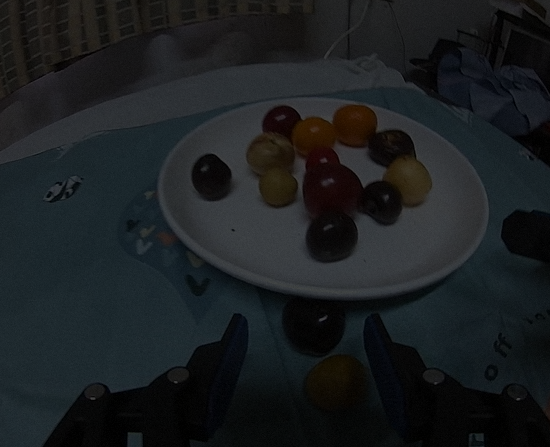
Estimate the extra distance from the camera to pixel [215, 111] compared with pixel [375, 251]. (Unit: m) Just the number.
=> 0.181
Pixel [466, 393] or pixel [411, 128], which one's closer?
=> pixel [466, 393]
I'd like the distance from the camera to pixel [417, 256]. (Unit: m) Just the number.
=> 0.175
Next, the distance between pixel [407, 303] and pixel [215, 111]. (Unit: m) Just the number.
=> 0.326
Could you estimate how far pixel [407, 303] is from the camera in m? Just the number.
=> 0.155
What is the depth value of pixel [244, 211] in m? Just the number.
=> 0.214
